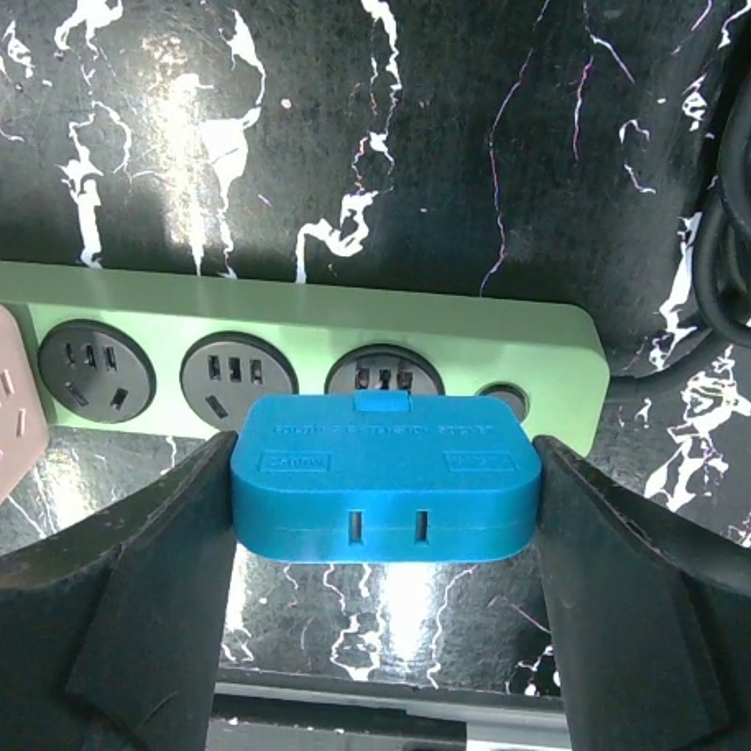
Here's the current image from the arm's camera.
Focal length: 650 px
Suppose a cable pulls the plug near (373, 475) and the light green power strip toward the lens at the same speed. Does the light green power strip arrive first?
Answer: No
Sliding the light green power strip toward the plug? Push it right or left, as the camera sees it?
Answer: Left
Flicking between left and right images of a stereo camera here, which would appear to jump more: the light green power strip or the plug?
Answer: The plug
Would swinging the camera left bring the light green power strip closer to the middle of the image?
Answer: No
